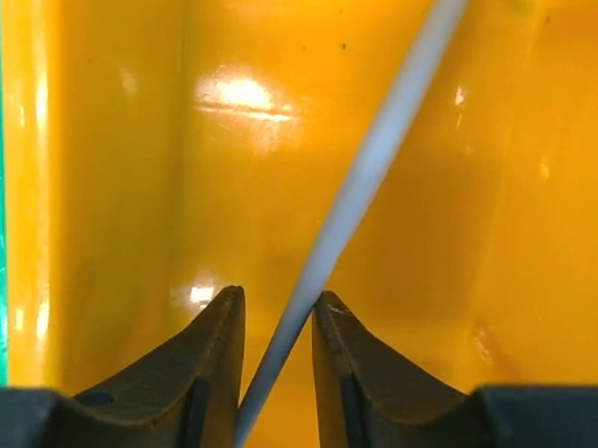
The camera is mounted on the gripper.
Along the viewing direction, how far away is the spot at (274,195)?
~6.5 in.
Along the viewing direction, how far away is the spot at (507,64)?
~6.0 in.
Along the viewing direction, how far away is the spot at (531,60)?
~5.8 in.
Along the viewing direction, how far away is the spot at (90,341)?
~4.3 in.
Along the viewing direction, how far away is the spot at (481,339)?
~6.3 in.
